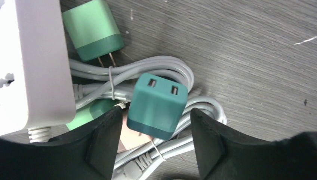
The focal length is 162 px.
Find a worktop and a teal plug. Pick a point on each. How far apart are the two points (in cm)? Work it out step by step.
Worktop: at (243, 56), depth: about 17.6 cm
Teal plug: at (157, 105), depth: about 12.5 cm
Gap across the image: about 10.6 cm
Depth gap = 17.6 - 12.5 = 5.1 cm
Distance = sqrt(gap across the image^2 + depth gap^2) = sqrt(10.6^2 + 5.1^2) = 11.8 cm
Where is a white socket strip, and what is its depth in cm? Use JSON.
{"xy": [36, 63], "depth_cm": 9.7}
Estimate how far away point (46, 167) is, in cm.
5.3
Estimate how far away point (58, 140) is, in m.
0.07
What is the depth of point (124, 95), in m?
0.15
